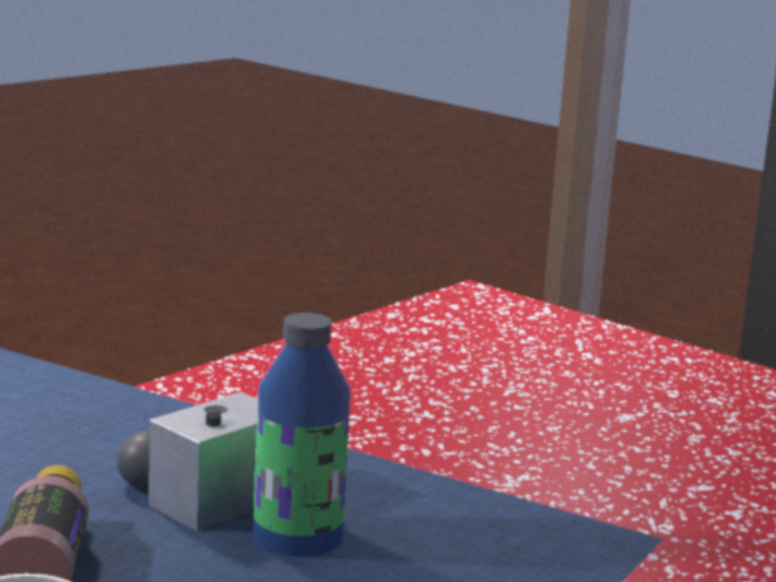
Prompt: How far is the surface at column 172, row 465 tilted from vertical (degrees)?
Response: 0

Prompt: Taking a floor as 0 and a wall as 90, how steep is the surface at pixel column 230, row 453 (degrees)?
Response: 90

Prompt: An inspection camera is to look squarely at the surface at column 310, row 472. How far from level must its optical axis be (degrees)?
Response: 0

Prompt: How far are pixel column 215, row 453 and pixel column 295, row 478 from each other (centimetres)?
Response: 7

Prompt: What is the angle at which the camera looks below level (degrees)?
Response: 18

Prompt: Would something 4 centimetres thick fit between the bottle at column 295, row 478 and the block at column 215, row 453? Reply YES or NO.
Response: NO

